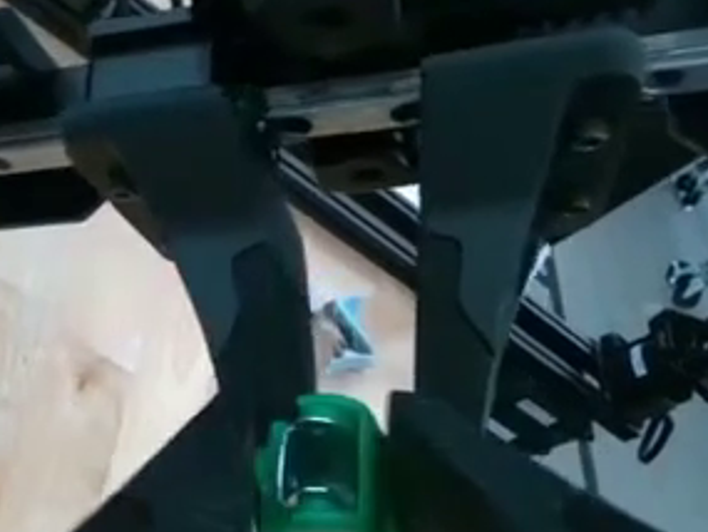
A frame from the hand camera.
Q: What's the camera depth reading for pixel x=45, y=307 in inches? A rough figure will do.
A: Approximately 15 inches.
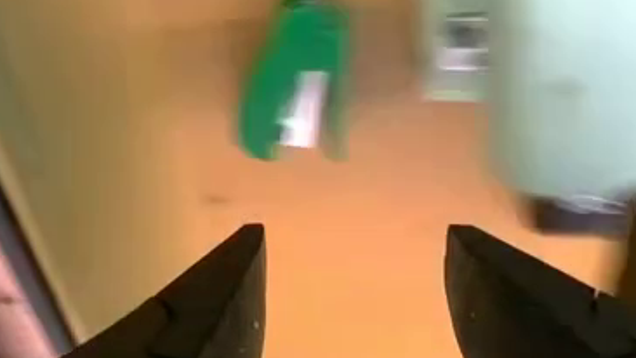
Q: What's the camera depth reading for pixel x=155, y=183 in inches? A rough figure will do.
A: Approximately 6 inches.
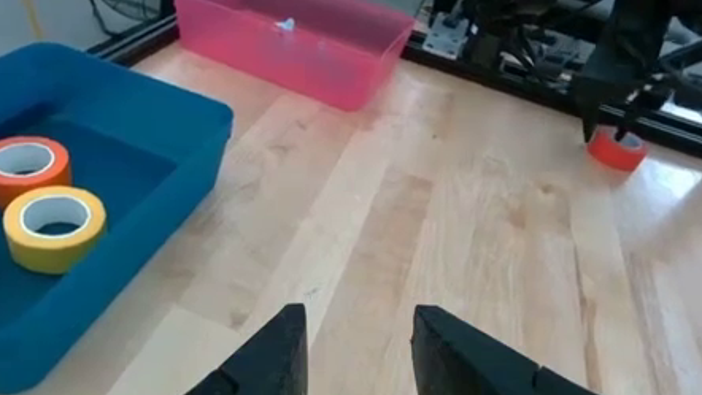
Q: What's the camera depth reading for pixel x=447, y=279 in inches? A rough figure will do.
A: Approximately 16 inches.
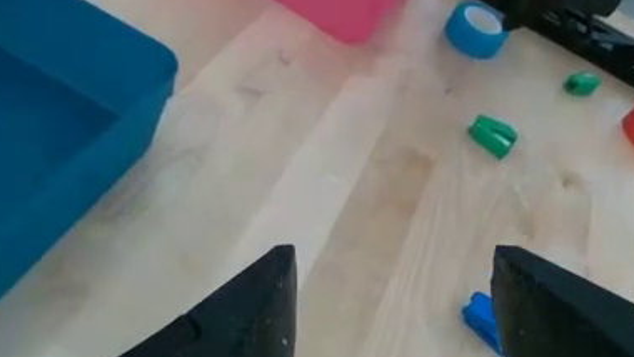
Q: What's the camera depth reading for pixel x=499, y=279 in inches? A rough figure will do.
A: Approximately 4 inches.
